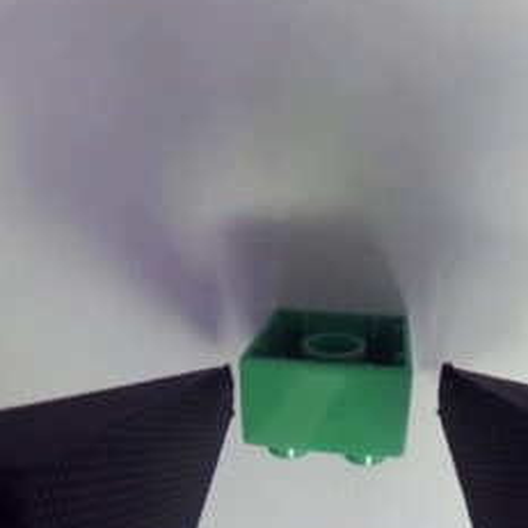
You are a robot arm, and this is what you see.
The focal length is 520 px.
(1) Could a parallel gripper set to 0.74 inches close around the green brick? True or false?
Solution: false
